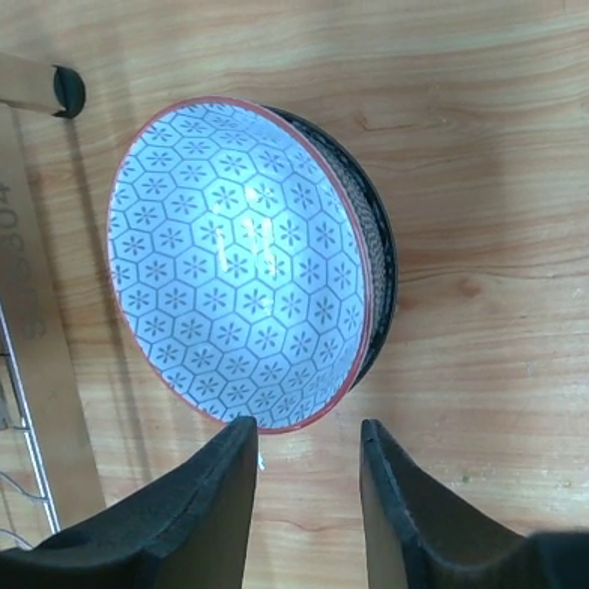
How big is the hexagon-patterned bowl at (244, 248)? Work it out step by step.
Actual size ≈ 11.4 cm
Edges: (164, 112), (327, 410)
Size in pixels = sqrt((327 - 164)^2 + (410 - 112)^2) = 340 px
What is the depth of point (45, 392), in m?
0.254
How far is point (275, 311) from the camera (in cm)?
25.2
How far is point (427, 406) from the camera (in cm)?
26.9
